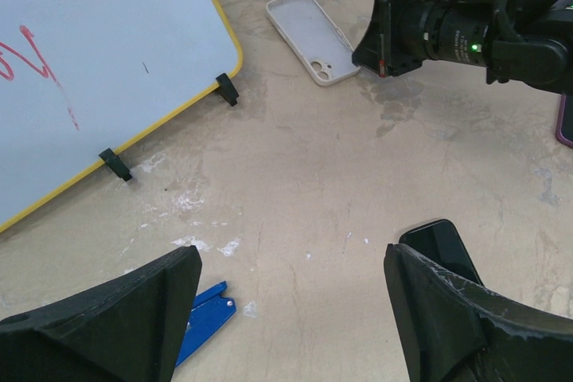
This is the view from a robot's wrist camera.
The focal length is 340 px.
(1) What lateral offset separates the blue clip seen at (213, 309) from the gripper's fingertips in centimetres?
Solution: Left 8.7 centimeters.
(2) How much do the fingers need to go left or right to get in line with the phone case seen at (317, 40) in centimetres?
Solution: Right 1.6 centimeters.
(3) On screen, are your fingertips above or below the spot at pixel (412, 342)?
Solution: Above.
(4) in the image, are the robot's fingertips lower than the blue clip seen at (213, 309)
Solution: No.
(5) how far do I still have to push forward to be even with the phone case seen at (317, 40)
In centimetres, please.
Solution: 40.1 centimeters.
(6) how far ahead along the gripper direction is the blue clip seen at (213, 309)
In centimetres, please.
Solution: 5.8 centimeters.
